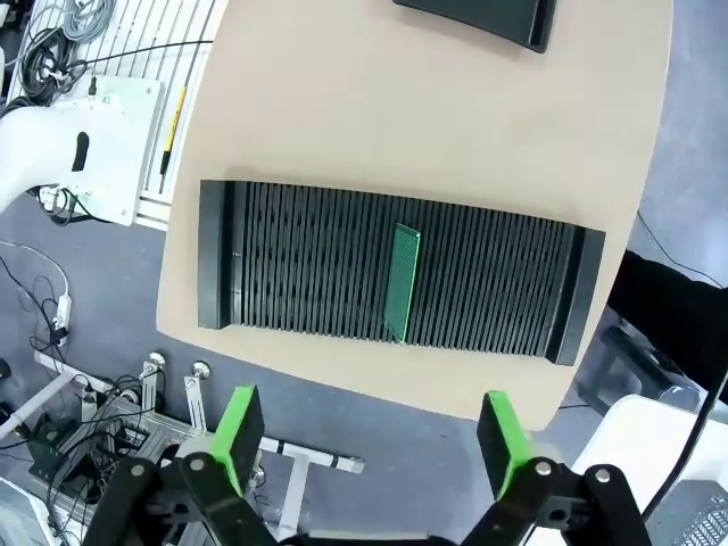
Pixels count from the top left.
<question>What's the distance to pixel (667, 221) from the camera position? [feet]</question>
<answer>4.3</answer>
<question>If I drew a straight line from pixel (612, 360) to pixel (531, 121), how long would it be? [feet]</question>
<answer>4.6</answer>
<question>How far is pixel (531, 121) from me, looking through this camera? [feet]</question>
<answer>1.5</answer>
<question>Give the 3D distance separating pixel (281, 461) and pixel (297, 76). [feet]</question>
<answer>5.3</answer>
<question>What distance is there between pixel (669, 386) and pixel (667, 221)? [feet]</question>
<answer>2.2</answer>
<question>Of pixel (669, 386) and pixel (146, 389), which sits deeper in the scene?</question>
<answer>pixel (146, 389)</answer>
